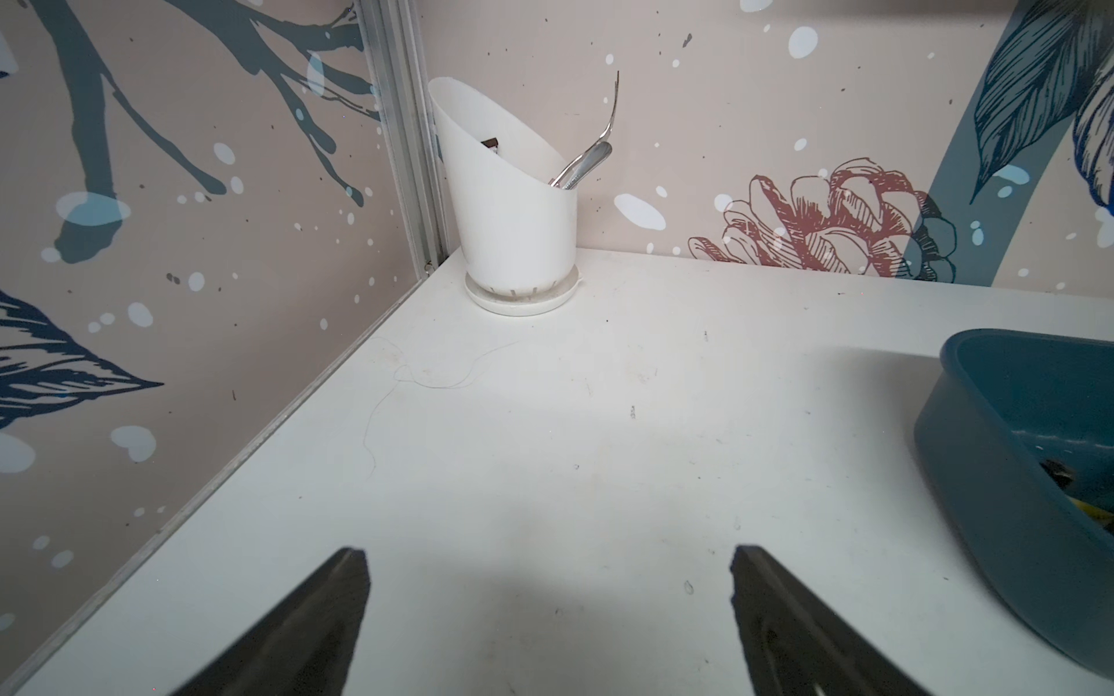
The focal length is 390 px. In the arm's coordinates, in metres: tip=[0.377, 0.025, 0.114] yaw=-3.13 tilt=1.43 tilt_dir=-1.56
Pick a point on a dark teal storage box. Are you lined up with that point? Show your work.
Dark teal storage box: pixel (980, 443)
Where the gripper would land, going straight down: below the image
Error right in the image: about 0.213 m
Error up in the image: about 0.082 m
Image right, in the arm's axes = (cos(yaw), sin(yaw)) = (cos(-3.13), sin(-3.13)) = (-1.000, -0.012)
Image up, in the arm's axes = (-sin(yaw), cos(yaw)) = (0.012, -1.000)
Move = error right * image right + error up * image up = 0.213 * (-1.000, -0.012) + 0.082 * (0.012, -1.000) = (-0.212, -0.085) m
Goal = tip + move = (0.377, 0.025) + (-0.212, -0.085) = (0.165, -0.060) m
Length of the move = sqrt((-0.212)^2 + (-0.085)^2) = 0.228 m
Lined up (within 0.02 m)? 0.228 >= 0.02, so no
